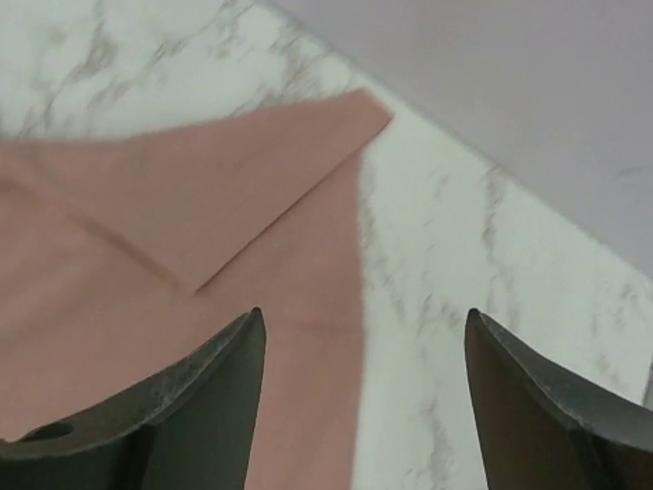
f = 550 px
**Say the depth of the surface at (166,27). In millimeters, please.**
314 mm

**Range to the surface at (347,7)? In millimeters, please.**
310 mm

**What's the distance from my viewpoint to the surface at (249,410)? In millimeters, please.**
132 mm

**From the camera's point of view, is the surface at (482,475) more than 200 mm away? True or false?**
true

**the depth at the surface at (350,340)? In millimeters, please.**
329 mm

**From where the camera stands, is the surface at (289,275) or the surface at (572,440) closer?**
the surface at (572,440)

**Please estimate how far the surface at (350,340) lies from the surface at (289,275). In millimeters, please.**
54 mm

